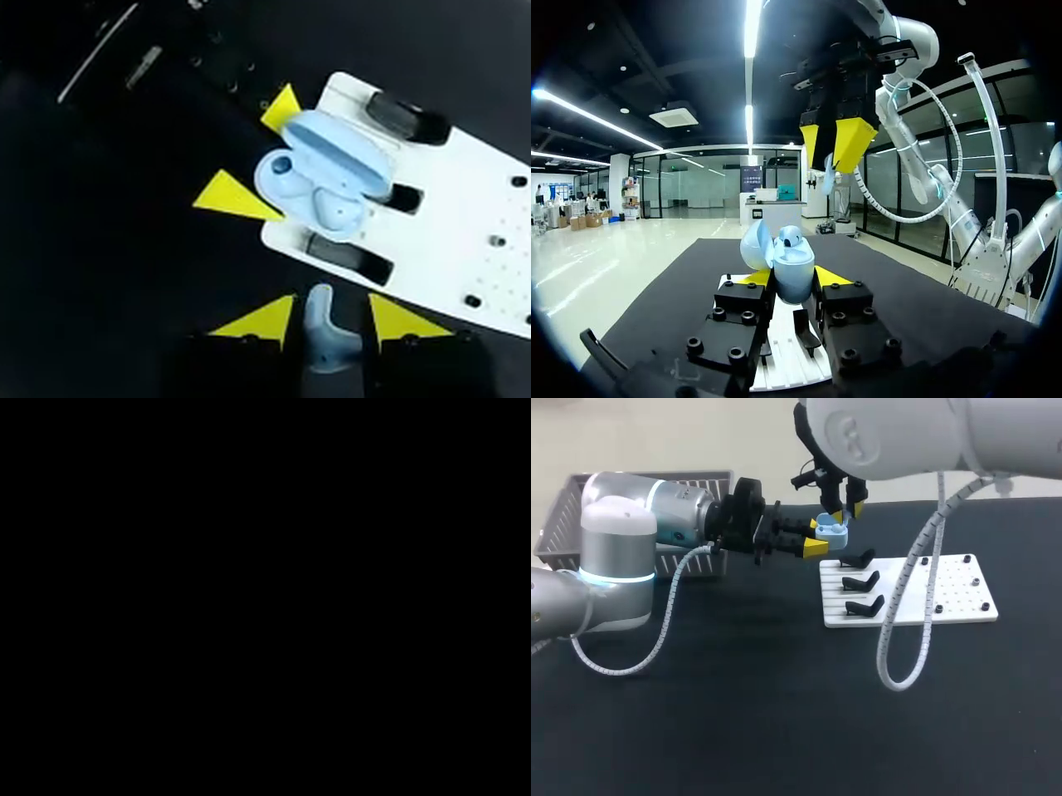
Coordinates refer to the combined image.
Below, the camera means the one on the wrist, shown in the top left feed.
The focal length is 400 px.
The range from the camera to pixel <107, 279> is 33 centimetres.
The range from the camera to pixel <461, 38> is 32 centimetres.
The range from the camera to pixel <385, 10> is 32 centimetres.
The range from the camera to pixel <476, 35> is 32 centimetres.
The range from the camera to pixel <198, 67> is 17 centimetres.
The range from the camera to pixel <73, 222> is 33 centimetres.
